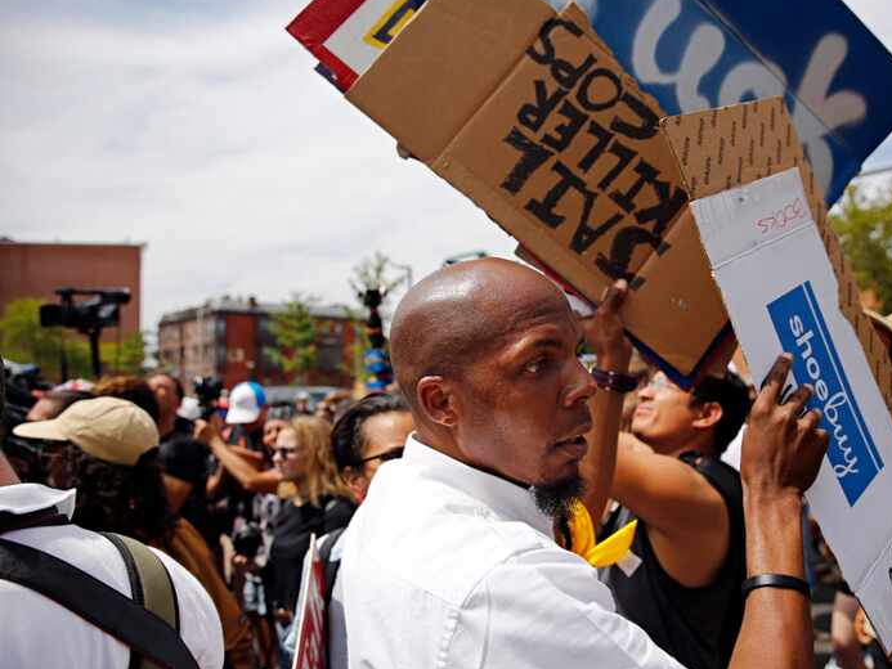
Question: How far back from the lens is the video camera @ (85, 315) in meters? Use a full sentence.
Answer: The scene depth at the video camera @ (85, 315) is 4.39 m.

